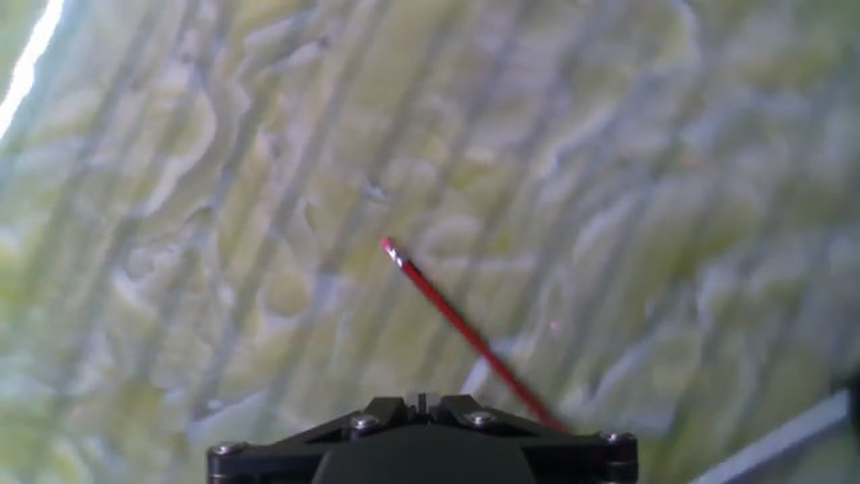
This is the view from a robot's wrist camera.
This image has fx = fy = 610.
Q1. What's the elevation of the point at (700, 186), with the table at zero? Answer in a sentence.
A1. Relative to the table, the height of the point at (700, 186) is 0.0 centimetres.

